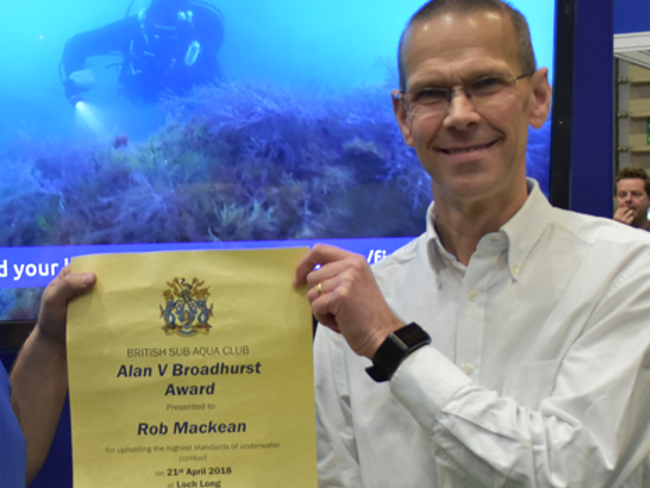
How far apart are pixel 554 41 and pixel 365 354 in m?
0.91

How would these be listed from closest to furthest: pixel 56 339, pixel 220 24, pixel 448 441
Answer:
pixel 448 441, pixel 56 339, pixel 220 24

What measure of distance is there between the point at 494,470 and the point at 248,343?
1.28 ft

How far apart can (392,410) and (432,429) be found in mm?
203

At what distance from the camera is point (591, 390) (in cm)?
123

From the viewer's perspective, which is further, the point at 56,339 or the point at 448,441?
the point at 56,339

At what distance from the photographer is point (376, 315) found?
1.22 meters

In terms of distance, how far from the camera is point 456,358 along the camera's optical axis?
138 cm

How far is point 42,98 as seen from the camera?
174 cm

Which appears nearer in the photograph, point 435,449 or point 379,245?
point 435,449

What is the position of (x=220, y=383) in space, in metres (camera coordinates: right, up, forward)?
(-0.16, -0.21, 1.32)

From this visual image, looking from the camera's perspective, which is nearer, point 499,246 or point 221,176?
point 499,246

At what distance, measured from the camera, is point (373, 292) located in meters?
1.24

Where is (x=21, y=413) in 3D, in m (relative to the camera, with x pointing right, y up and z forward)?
(-0.53, -0.30, 1.53)

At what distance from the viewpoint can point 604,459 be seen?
120cm

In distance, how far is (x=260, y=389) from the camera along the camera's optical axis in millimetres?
1322

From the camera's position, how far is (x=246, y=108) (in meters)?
1.78

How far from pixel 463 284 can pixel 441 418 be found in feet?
0.94

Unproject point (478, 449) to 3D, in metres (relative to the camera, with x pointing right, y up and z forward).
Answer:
(0.20, -0.26, 1.17)

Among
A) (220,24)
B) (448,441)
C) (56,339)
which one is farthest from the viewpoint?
(220,24)

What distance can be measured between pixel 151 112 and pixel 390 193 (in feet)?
1.65

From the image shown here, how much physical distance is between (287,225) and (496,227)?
0.51 metres

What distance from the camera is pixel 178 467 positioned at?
131 centimetres
